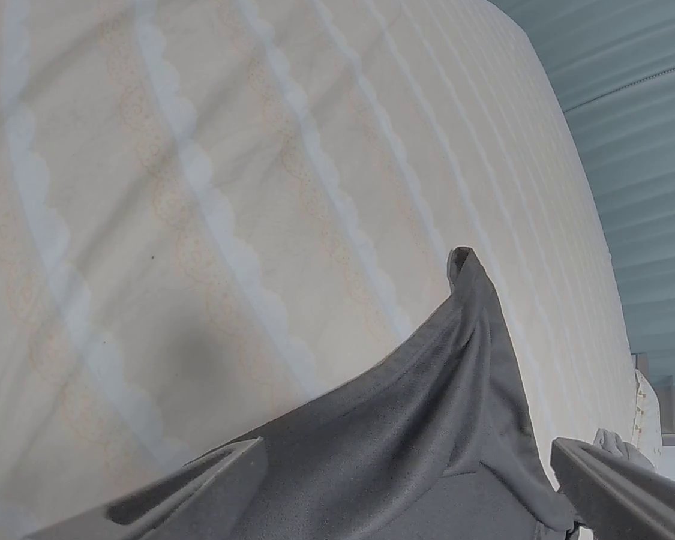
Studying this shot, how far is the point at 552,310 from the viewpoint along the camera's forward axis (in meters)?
0.376

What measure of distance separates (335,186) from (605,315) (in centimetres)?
85.7

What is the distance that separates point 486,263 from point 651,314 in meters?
1.544

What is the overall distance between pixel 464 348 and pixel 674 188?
4.743ft

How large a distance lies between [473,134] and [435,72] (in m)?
0.086

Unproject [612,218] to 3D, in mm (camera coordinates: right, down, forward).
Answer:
(1212, -262, 1042)

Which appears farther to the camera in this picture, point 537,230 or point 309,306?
point 537,230

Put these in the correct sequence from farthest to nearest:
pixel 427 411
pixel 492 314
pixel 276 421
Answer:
pixel 492 314 > pixel 427 411 > pixel 276 421

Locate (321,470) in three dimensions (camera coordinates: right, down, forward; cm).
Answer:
(-1.2, 10.3, 14.4)

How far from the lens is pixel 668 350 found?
3.267 feet

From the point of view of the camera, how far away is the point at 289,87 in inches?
7.66

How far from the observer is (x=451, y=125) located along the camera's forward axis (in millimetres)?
305

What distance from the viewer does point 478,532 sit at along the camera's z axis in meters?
0.198

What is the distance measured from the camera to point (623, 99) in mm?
839

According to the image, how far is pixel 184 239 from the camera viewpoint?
145 millimetres

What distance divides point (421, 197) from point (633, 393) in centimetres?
132.8

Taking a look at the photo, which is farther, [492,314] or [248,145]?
[492,314]

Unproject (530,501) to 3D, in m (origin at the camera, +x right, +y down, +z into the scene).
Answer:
(0.195, 0.250, 0.235)

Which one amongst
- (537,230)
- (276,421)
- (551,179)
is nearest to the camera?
(276,421)

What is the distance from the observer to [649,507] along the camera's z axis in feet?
0.096

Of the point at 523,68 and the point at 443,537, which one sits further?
the point at 523,68

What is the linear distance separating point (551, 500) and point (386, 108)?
0.467 meters

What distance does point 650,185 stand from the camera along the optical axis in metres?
0.870
